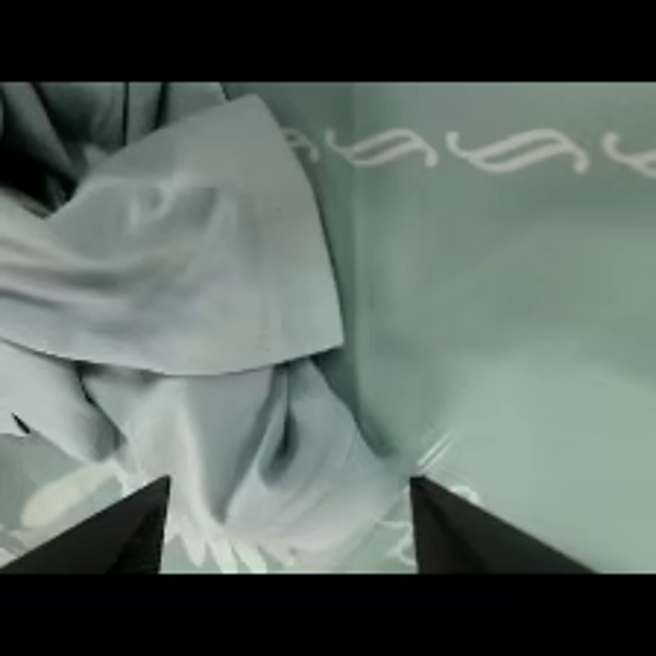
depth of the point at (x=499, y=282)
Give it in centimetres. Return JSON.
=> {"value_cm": 16.4}
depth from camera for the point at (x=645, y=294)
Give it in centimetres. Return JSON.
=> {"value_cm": 14.6}
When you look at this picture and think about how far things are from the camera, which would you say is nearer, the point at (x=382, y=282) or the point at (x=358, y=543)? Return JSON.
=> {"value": "point at (x=382, y=282)"}
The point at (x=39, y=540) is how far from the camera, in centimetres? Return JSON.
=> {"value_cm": 38.7}
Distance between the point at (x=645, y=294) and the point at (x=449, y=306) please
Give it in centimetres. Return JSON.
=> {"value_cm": 4.5}
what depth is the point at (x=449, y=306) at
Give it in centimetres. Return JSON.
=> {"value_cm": 17.5}
